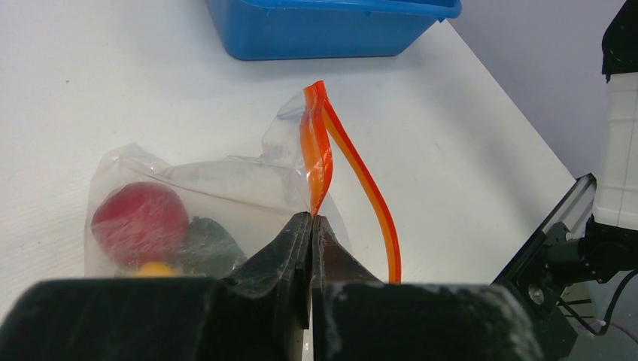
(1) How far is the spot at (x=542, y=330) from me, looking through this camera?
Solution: 45.8 centimeters
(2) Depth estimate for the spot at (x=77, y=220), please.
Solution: 30.1 centimeters
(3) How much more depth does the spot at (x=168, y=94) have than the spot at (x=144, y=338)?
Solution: 36.3 centimeters
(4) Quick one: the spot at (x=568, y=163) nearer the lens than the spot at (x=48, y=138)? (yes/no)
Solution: no
